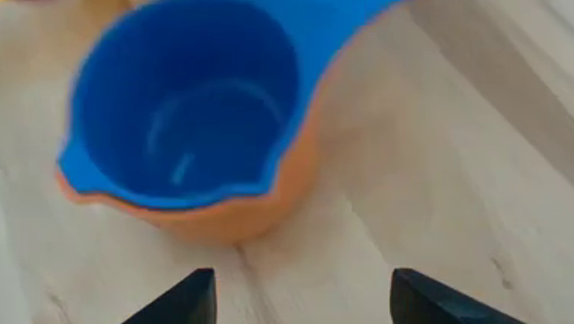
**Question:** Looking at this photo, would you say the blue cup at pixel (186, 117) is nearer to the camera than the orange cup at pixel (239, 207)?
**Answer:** nope

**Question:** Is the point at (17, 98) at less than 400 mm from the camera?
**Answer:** yep

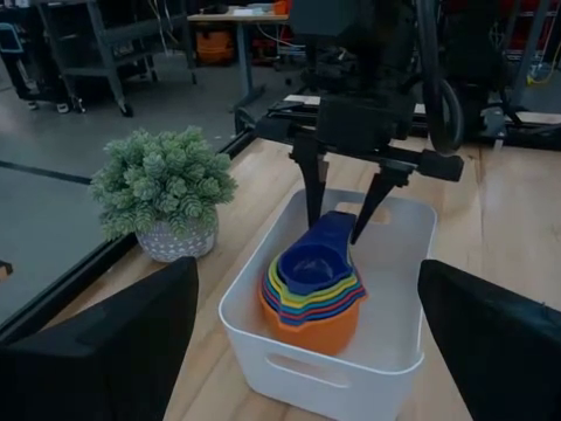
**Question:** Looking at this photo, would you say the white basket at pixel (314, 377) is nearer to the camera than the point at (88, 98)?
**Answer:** yep

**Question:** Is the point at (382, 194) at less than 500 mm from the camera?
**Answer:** yep

